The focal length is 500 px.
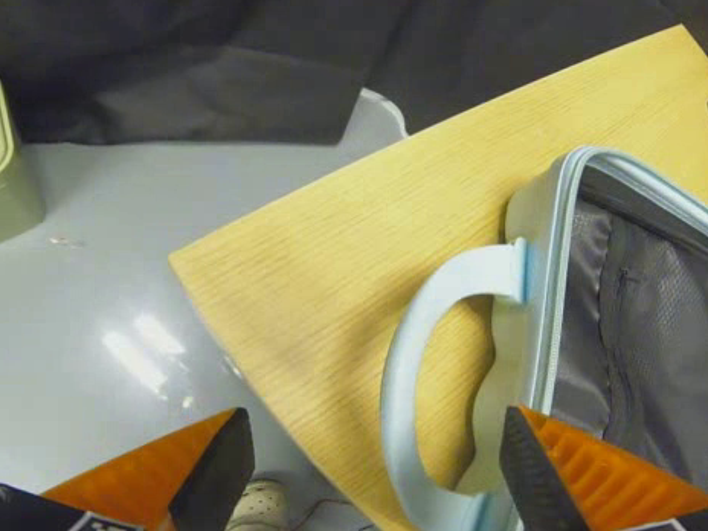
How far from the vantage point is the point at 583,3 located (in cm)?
63.6

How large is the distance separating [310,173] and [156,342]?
20.74 inches

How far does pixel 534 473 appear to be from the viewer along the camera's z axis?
0.347 ft

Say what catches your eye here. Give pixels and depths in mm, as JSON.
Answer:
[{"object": "suitcase", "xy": [548, 275], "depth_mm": 203}, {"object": "grey floor", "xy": [23, 351], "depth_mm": 768}]

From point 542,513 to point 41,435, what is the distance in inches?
37.99

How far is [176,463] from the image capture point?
0.104 meters

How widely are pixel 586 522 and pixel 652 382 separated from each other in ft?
0.752

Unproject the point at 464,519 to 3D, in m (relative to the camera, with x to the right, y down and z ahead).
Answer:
(0.044, 0.124, 0.178)

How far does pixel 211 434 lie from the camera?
0.122 meters

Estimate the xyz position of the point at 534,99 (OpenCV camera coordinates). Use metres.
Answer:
(0.144, -0.149, 0.350)

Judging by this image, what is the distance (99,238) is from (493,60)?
2.871 ft

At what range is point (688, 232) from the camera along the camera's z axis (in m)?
0.277

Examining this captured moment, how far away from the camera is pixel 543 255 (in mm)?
210

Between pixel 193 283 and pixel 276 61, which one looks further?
pixel 276 61

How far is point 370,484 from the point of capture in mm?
230

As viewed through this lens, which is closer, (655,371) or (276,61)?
(655,371)

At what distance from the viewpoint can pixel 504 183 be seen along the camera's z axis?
1.010 feet

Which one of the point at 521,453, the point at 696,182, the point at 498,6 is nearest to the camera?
the point at 521,453
